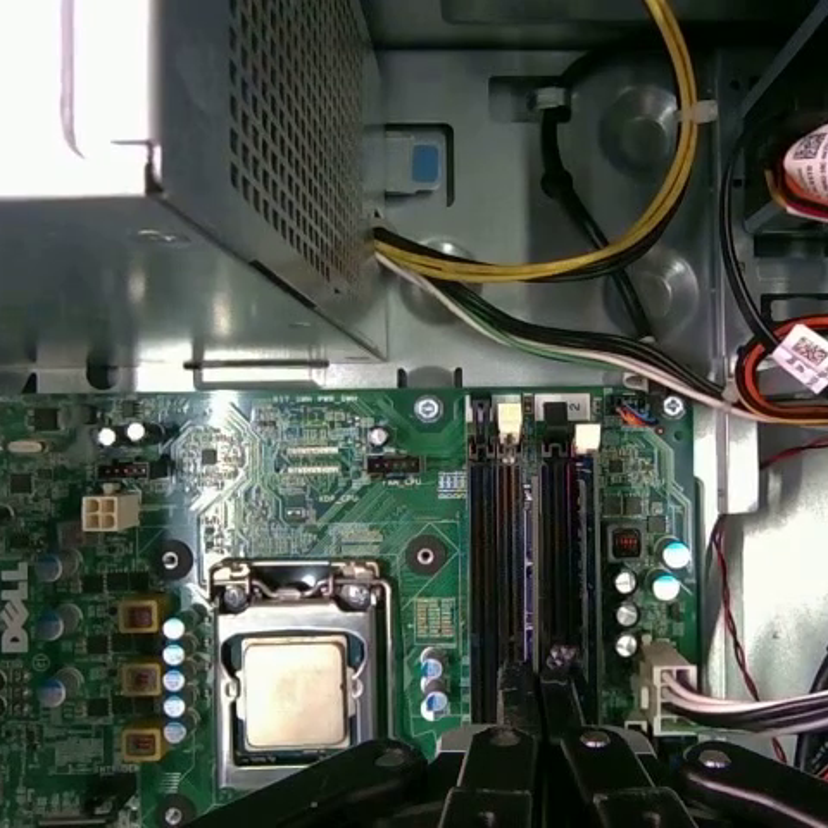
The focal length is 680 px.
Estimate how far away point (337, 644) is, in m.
0.20
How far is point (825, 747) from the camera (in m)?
0.16
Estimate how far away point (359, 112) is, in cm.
17.0
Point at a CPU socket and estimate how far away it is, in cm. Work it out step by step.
Location: (302, 639)
Edges: (215, 676), (390, 669)
Apparent span = sqrt((390 - 215)^2 + (676 - 669)^2) = 175 px
Physical span: about 5.0 cm
Depth = focal length * physical span / apparent span = 680 * 5.0 / 175 = 19.4 cm
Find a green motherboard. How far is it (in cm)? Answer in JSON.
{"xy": [211, 590], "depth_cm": 19.6}
